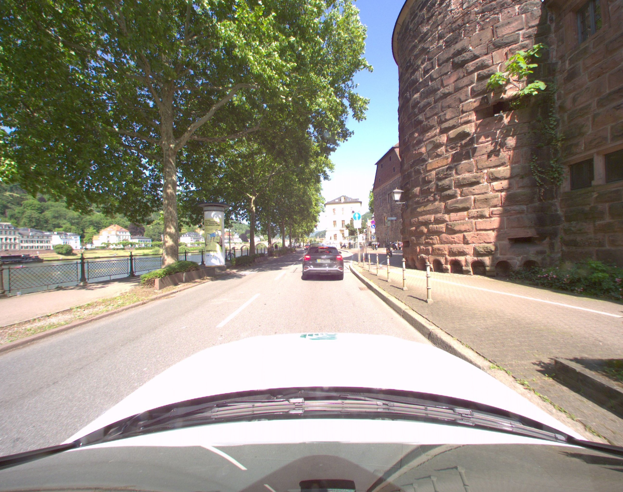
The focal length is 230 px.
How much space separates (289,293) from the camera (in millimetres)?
7402

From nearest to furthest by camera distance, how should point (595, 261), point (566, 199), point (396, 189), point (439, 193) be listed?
point (595, 261) < point (566, 199) < point (439, 193) < point (396, 189)

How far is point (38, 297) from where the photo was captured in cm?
743

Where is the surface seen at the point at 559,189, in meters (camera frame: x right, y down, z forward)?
(7.66, -1.70, 7.34)

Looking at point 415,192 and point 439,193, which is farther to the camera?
point 415,192

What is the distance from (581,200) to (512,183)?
1.71 meters

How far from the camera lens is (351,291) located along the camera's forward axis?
7.63 m

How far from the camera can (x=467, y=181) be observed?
331 inches

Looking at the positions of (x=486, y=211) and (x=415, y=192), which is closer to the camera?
(x=486, y=211)

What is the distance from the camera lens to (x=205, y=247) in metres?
14.7

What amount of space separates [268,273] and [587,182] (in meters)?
12.7

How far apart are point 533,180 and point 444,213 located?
8.85ft

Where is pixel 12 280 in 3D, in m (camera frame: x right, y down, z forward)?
(-9.90, 1.17, 7.62)

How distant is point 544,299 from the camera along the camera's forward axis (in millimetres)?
4812

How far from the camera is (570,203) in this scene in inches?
276

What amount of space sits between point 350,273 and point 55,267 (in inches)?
475

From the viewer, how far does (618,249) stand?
5976 millimetres

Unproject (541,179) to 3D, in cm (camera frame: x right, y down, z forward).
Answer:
(720, -206, 743)

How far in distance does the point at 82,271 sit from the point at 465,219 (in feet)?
50.9

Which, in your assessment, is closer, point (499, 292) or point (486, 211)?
point (499, 292)

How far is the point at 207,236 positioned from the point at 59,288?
6.75 m

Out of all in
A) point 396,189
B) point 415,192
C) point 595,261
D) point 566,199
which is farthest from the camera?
point 396,189

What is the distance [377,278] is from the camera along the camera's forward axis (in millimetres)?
9030
